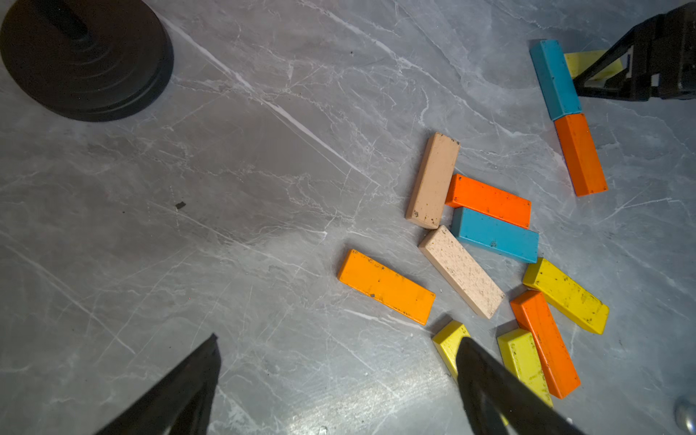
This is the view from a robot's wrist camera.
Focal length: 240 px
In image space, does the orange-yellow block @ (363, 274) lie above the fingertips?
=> yes
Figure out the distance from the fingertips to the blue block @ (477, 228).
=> around 197 mm
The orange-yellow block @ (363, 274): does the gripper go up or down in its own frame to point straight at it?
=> down
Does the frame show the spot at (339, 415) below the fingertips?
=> yes
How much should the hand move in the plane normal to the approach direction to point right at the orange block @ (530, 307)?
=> 184 mm right; 94 mm down
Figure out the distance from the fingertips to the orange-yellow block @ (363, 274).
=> around 115 mm
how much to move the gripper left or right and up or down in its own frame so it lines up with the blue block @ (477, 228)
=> 133 mm right; 30 mm down
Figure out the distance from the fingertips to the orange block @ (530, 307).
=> around 234 mm
